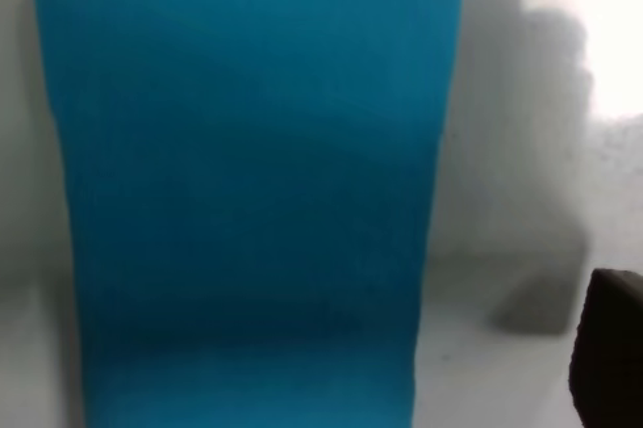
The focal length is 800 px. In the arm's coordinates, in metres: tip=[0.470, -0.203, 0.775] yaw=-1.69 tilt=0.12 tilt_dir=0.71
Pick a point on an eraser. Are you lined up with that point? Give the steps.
Eraser: pixel (242, 170)
Where the gripper would land: (246, 287)
Error right in the image ≈ -0.001 m
Error up in the image ≈ 0.028 m
Image right, in the arm's axes = (cos(yaw), sin(yaw)) = (cos(-1.69), sin(-1.69)) = (-0.119, -0.993)
Image up, in the arm's axes = (-sin(yaw), cos(yaw)) = (0.993, -0.119)
Move = error right · image right + error up · image up = -0.001 · (-0.119, -0.993) + 0.028 · (0.993, -0.119) = (0.028, -0.002) m
Target = tip + move = (0.470, -0.203) + (0.028, -0.002) = (0.498, -0.205) m
Length of the move = √(0.028² + (-0.002)²) = 0.028 m
Lined up (within 0.02 m)? 0.028 ≥ 0.02, so no
